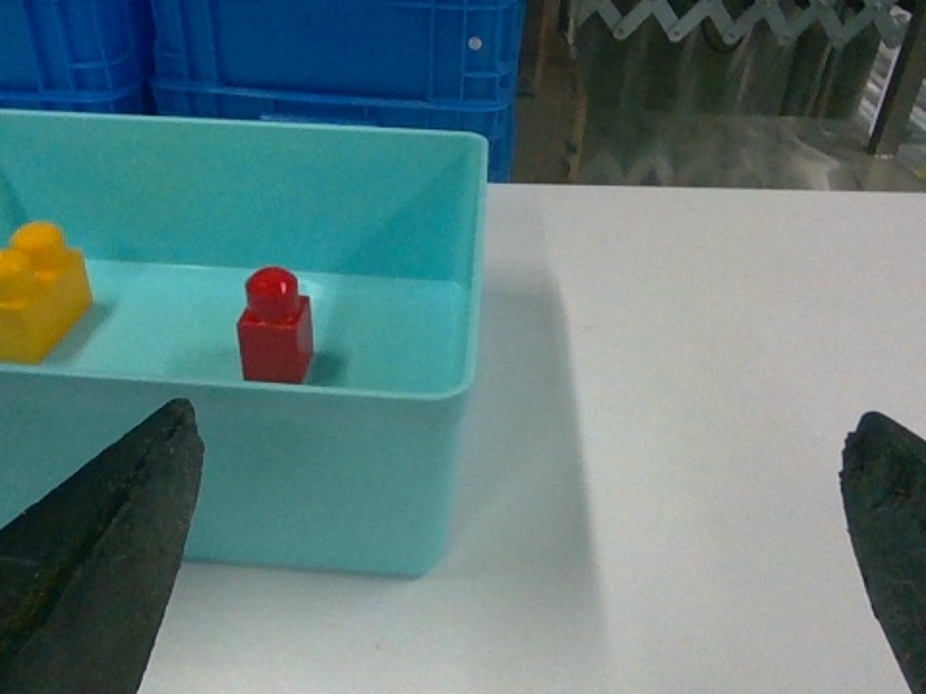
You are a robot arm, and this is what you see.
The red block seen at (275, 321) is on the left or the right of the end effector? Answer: left
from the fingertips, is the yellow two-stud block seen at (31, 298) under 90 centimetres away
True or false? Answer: true
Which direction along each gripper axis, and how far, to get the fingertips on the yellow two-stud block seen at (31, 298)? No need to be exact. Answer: 9 inches to the left, 6 inches down, 10 inches forward
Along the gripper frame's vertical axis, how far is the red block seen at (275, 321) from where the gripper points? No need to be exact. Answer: 6 inches down
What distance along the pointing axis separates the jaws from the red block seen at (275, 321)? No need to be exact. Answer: 9 inches
